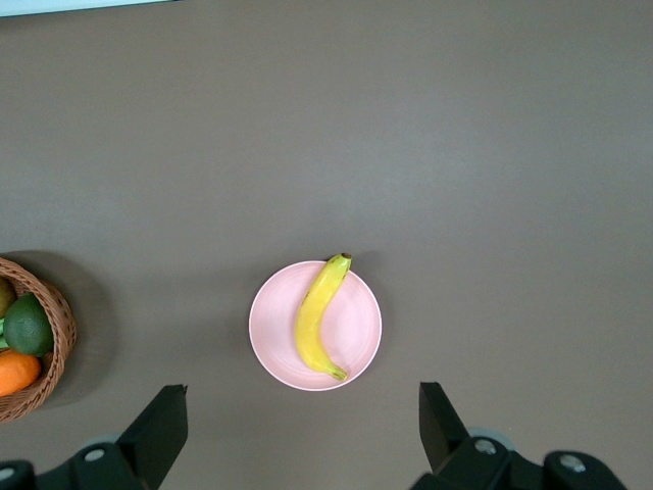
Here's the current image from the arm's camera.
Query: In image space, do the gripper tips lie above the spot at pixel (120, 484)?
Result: yes
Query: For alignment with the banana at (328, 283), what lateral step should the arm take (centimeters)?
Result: 1.3 cm to the right
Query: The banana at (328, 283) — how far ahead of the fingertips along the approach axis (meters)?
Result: 0.394 m
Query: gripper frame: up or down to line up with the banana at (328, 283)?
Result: down
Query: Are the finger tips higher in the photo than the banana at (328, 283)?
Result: no
